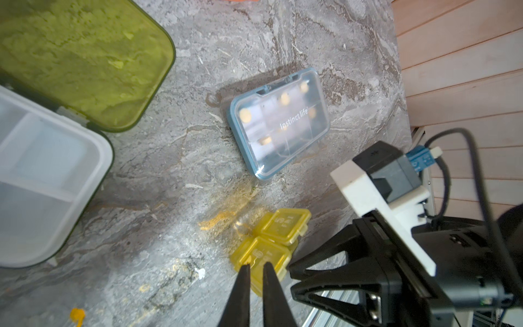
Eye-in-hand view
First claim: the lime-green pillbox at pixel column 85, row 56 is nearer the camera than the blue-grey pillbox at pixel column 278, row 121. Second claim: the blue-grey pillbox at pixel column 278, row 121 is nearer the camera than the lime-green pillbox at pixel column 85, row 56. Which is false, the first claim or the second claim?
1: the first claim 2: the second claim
2
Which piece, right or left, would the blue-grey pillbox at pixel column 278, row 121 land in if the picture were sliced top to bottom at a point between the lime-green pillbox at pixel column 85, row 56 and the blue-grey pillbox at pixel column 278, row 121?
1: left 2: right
2
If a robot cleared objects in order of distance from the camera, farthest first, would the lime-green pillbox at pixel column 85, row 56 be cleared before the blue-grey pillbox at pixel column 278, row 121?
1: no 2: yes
1
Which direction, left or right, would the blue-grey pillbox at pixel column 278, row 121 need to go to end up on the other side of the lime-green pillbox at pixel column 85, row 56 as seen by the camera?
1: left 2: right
1
